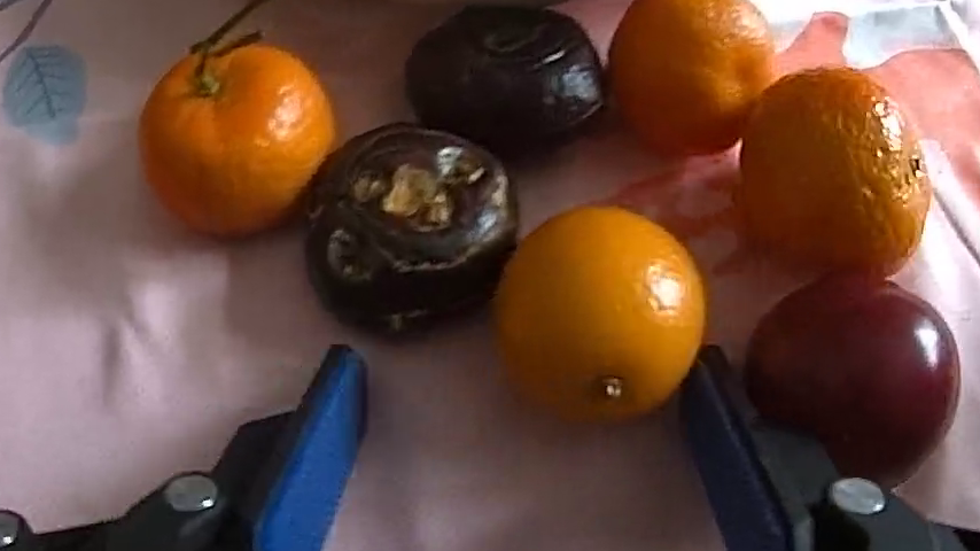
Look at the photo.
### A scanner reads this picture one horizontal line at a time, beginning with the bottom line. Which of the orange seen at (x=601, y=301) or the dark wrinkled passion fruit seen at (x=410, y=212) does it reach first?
the orange

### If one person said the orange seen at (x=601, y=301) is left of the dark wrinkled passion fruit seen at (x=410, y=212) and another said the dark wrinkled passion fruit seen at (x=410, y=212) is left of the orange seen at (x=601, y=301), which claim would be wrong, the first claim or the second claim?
the first claim

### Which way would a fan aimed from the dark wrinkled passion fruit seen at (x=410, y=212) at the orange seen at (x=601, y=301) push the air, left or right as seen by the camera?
right

